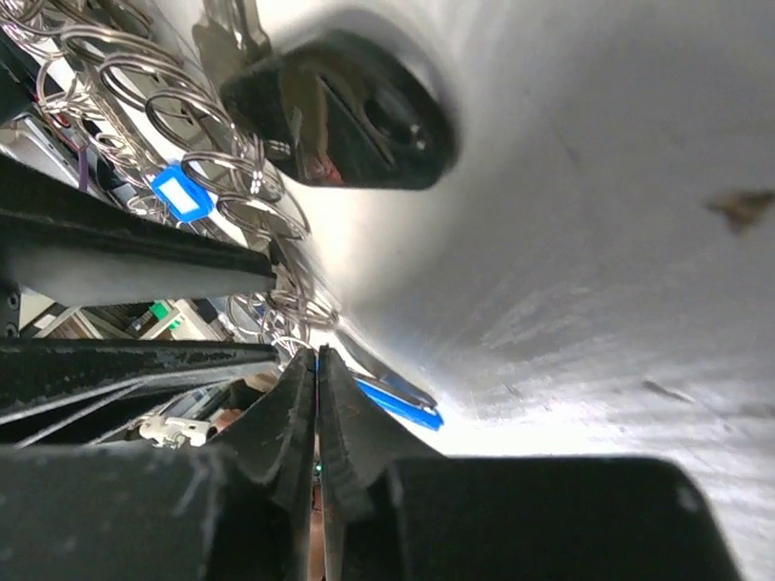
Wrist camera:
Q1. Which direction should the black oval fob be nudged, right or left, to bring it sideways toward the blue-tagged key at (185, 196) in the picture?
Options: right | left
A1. left

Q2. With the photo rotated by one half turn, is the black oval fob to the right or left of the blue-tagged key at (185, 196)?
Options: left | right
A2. left

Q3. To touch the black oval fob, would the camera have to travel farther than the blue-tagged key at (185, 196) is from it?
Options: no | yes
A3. no

